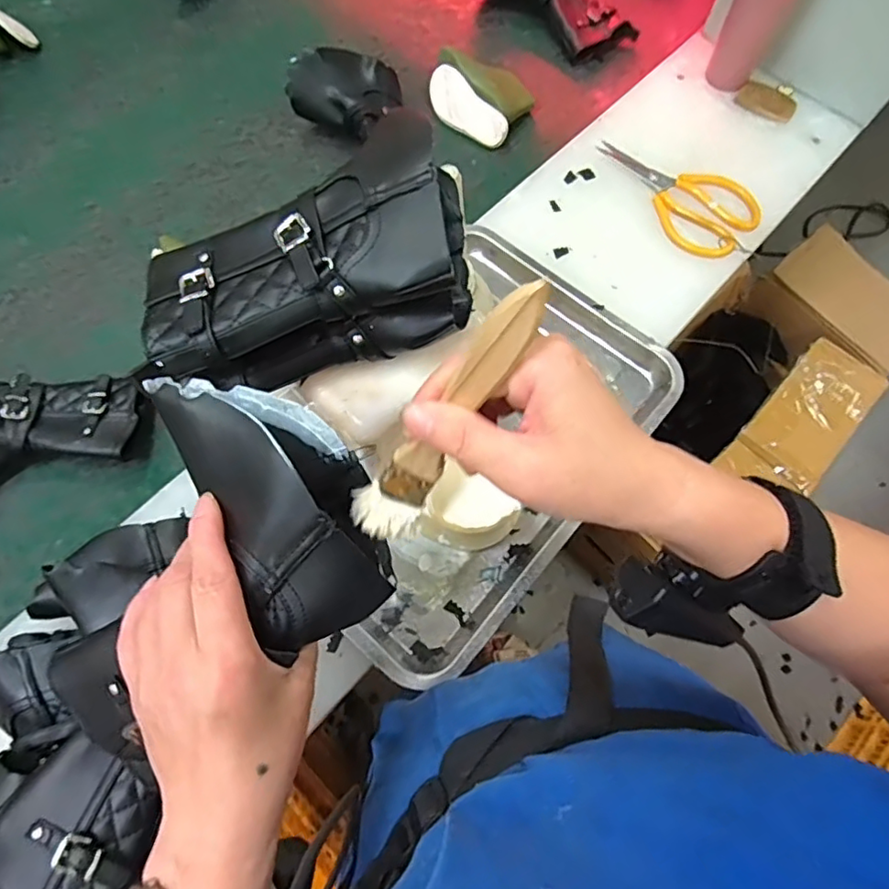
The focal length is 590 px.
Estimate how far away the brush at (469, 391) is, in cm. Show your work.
Edge pixels: (548, 285), (365, 534)
Real size across the view ≈ 12.6 cm
Size in pixels = √((548 - 365)² + (534 - 285)²) = 309 px
Depth = focal length · real size / size in pixels = 590 · 12.6 / 309 = 24.1 cm
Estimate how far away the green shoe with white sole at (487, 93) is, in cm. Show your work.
Edge pixels: (438, 63), (529, 113)
Real size across the view ≈ 13.1 cm
Size in pixels = √((529 - 438)² + (113 - 63)²) = 104 px
Depth = focal length · real size / size in pixels = 590 · 13.1 / 104 = 74.3 cm
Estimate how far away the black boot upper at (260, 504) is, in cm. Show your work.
Edge pixels: (162, 379), (291, 666)
Real size across the view ≈ 14.7 cm
Size in pixels = √((291 - 162)² + (666 - 379)²) = 315 px
Depth = focal length · real size / size in pixels = 590 · 14.7 / 315 = 27.5 cm
